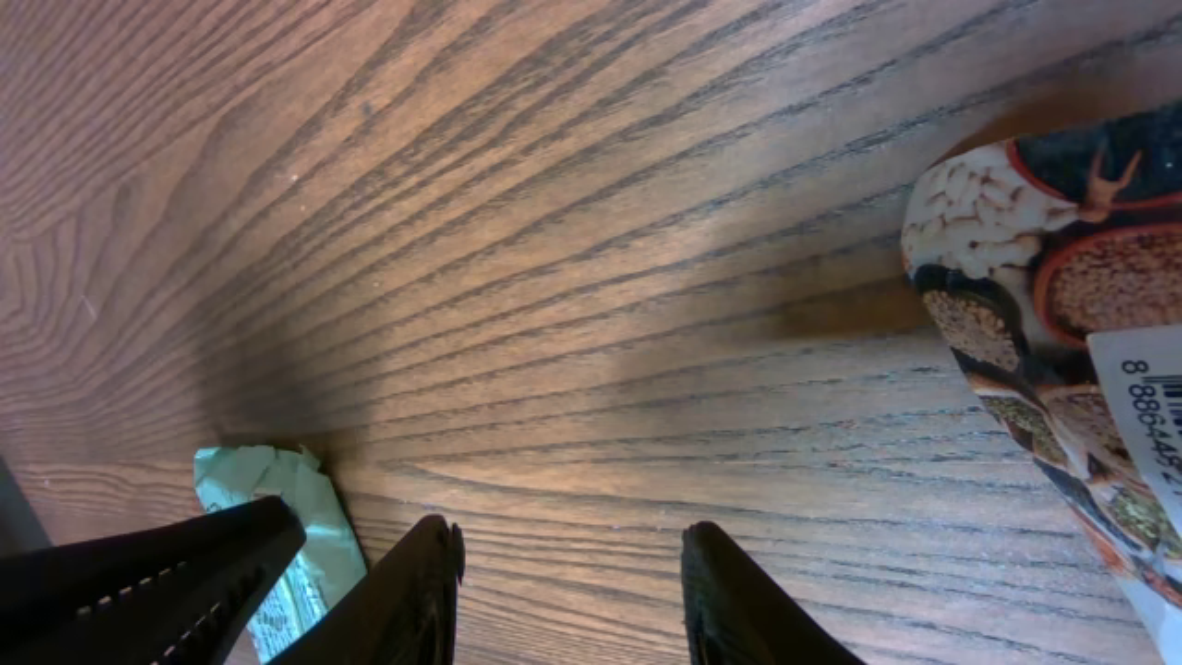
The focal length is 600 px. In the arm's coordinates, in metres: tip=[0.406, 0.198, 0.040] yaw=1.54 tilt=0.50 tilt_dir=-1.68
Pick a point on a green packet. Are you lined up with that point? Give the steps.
Green packet: at (241, 473)
Going straight down, the gripper lands at: (689, 414)
Error right in the picture ~ -0.166 m
Error up in the picture ~ -0.067 m
Picture right, in the arm's axes = (cos(yaw), sin(yaw)) = (cos(1.54), sin(1.54)) = (0.031, 1.000)
Picture up, in the arm's axes = (-sin(yaw), cos(yaw)) = (-1.000, 0.031)
Move = error right * picture right + error up * picture up = -0.166 * (0.031, 1.000) + (-0.067) * (-1.000, 0.031) = (0.062, -0.168) m
Goal = tip + move = (0.406, 0.198) + (0.062, -0.168) = (0.468, 0.030) m
Length of the move = sqrt(0.062**2 + (-0.168)**2) = 0.179 m
Lined up (within 0.02 m)? 0.179 >= 0.02, so no
